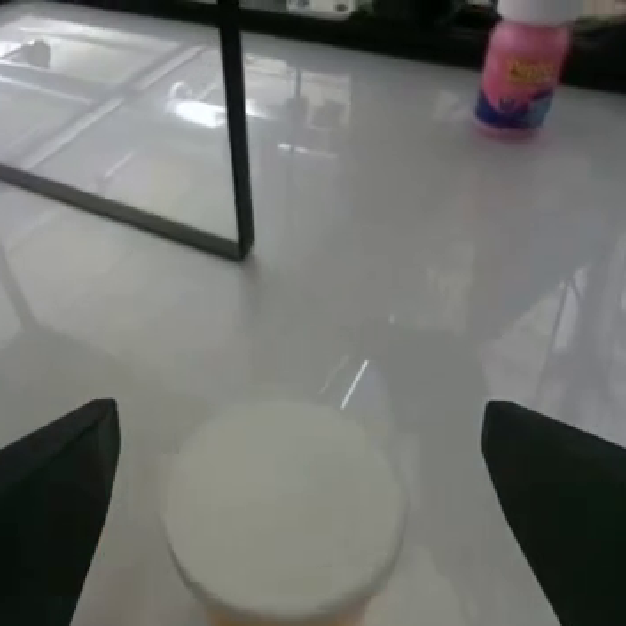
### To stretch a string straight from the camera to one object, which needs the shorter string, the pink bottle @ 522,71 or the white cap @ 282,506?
the white cap

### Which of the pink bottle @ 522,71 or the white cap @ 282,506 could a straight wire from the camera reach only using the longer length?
the pink bottle

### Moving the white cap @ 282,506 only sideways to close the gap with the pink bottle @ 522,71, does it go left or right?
right

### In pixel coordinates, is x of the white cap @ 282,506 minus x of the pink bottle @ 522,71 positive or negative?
negative

